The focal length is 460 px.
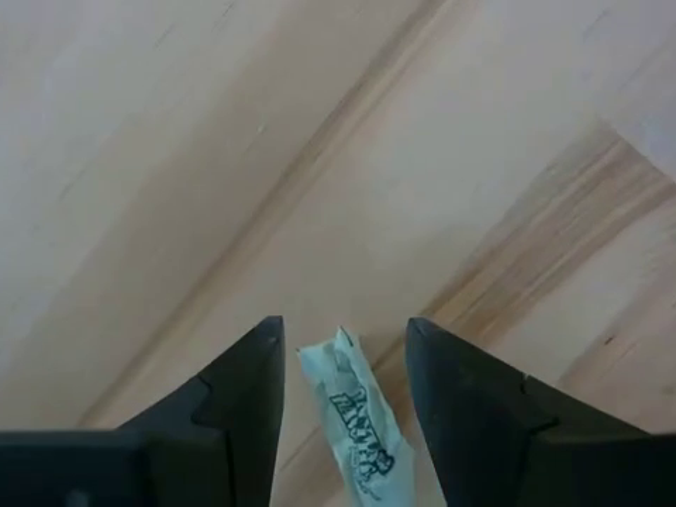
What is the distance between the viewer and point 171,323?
133 millimetres

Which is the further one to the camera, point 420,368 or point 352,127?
point 352,127

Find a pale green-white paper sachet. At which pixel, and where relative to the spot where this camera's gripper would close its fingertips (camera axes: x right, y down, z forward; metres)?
[354,414], offset (0.002, 0.025, 0.018)

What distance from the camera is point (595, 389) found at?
13.7cm

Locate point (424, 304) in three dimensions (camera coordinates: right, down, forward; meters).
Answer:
(0.025, 0.015, 0.134)

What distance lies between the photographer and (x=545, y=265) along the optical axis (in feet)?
0.44

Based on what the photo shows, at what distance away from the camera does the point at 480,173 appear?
132 mm

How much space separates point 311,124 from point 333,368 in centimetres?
7.0

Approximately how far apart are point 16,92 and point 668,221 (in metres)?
0.19

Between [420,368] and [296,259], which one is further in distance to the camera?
[296,259]

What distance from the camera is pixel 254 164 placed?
0.429 feet

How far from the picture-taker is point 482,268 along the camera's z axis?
13.4cm

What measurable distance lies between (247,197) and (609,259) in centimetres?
10.5

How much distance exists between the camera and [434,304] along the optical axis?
134mm

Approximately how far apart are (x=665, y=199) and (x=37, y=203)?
0.18 meters

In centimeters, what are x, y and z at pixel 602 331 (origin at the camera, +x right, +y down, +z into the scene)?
(7.6, 2.3, 13.6)

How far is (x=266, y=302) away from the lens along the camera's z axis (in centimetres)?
13.3
